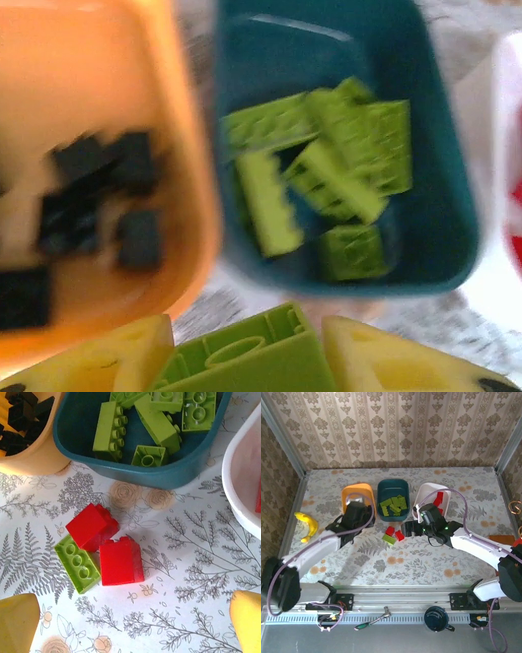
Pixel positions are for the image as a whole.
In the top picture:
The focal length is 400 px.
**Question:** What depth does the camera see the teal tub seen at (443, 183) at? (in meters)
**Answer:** around 0.265 meters

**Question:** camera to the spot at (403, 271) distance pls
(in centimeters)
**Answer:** around 26.9 centimeters

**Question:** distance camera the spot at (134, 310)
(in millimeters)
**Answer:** around 210 millimeters

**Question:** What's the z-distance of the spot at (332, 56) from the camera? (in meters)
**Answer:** around 0.338 meters

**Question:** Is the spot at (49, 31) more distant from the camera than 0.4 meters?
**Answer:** no

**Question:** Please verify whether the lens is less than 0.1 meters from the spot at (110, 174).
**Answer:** no

